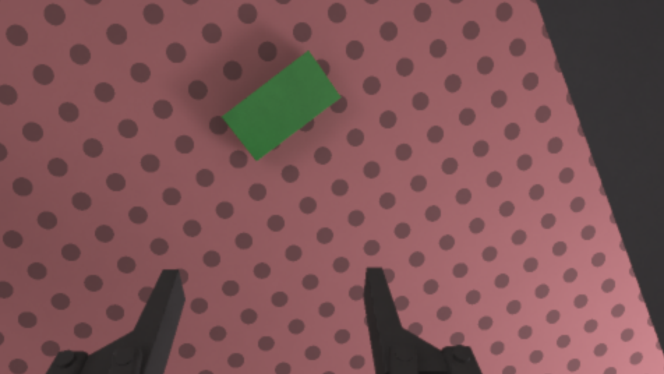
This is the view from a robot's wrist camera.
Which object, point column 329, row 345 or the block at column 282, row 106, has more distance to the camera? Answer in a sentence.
In terms of distance to the camera, between point column 329, row 345 and the block at column 282, row 106 the larger belongs to point column 329, row 345.
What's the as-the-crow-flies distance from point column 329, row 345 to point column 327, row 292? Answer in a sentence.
Between point column 329, row 345 and point column 327, row 292, the distance is 53 millimetres.
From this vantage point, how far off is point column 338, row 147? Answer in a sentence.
The picture puts point column 338, row 147 at a depth of 365 millimetres.
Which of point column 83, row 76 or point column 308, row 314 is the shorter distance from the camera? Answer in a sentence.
From the camera's viewpoint, the closer of point column 83, row 76 and point column 308, row 314 is point column 83, row 76.
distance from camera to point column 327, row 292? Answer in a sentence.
The camera sees point column 327, row 292 at a depth of 387 millimetres.
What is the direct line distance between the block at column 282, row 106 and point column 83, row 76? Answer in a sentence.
The straight-line distance between the block at column 282, row 106 and point column 83, row 76 is 153 millimetres.
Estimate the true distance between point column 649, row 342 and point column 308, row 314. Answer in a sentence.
The real-world distance between point column 649, row 342 and point column 308, row 314 is approximately 357 millimetres.
